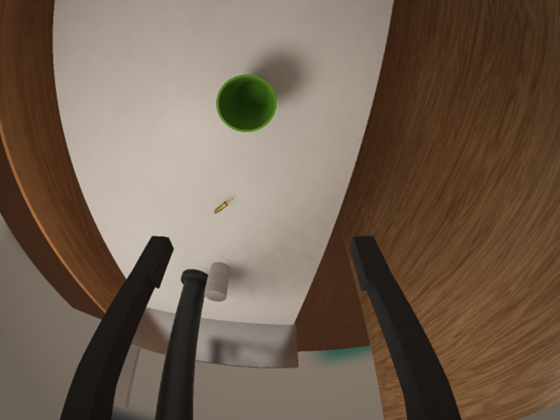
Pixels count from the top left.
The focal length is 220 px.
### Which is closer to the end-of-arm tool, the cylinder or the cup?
the cup

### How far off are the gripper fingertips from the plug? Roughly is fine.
about 319 millimetres

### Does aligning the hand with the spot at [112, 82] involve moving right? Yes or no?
no

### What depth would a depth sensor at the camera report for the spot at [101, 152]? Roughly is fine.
about 337 millimetres

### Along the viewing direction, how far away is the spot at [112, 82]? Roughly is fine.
about 259 millimetres

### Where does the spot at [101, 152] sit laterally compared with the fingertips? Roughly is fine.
left by 346 millimetres

